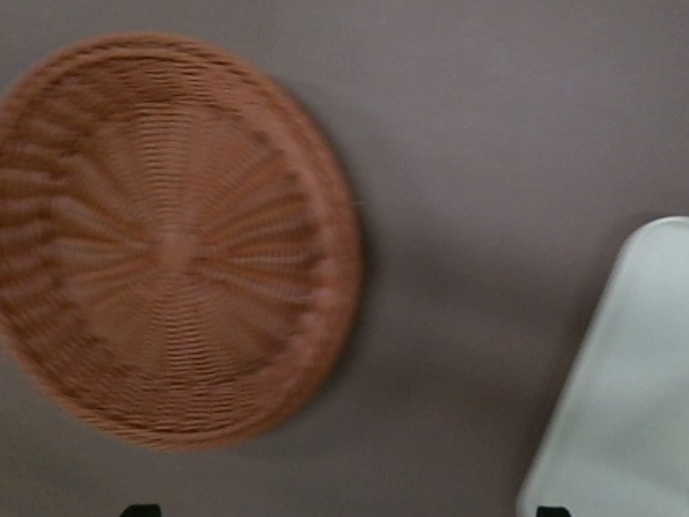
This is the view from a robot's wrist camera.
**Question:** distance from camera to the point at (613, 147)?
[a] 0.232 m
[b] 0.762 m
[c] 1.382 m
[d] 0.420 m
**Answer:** [d]

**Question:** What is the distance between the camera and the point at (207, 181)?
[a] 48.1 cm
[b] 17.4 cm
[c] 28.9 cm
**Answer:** [a]

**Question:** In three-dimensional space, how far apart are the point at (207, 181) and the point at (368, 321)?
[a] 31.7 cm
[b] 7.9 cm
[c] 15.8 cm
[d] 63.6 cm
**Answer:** [c]

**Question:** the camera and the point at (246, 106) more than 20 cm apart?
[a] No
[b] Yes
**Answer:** [b]

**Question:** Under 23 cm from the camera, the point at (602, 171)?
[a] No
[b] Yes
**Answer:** [a]

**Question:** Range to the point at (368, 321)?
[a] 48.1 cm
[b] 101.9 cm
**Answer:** [a]

